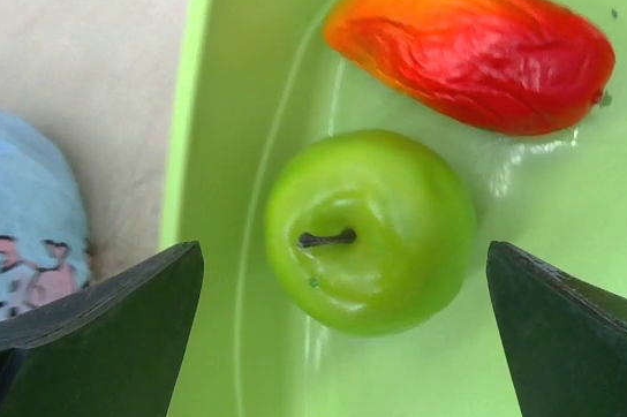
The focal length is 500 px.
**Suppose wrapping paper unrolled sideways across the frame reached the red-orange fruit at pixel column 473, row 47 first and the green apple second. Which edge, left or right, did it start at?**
Right.

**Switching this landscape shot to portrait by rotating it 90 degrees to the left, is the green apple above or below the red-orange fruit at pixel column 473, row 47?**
Below.

